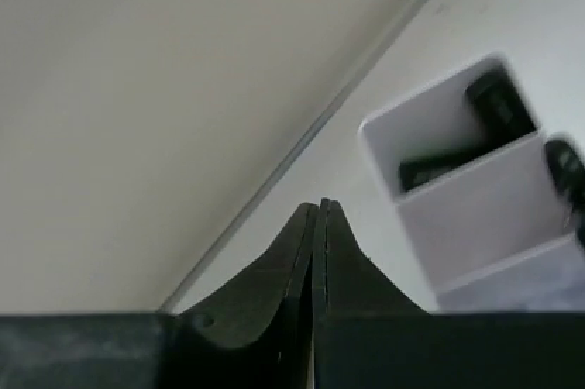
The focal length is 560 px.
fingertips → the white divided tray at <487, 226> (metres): 0.22
